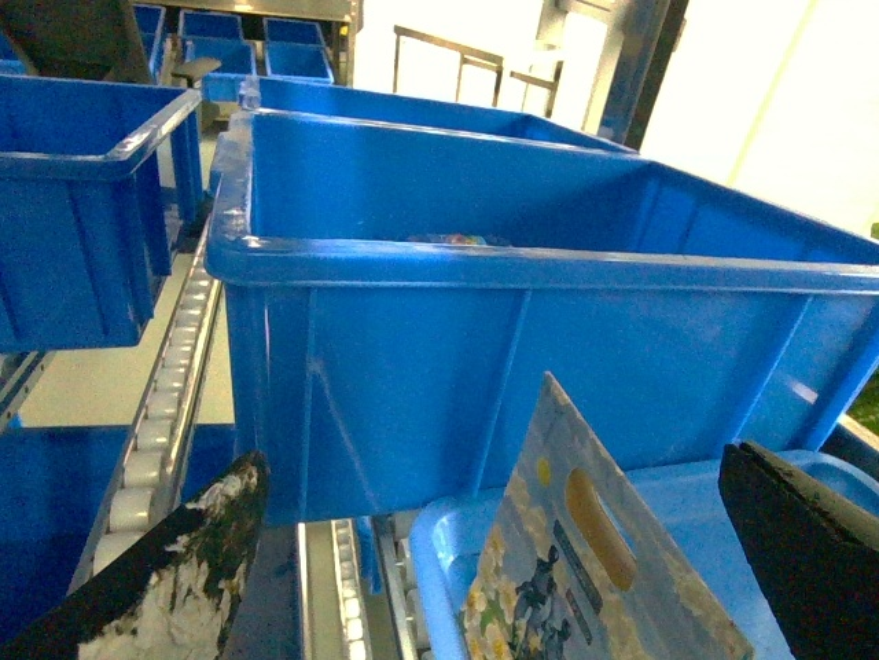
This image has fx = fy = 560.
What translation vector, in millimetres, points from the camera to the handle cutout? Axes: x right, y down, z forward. (45, 56, 187)
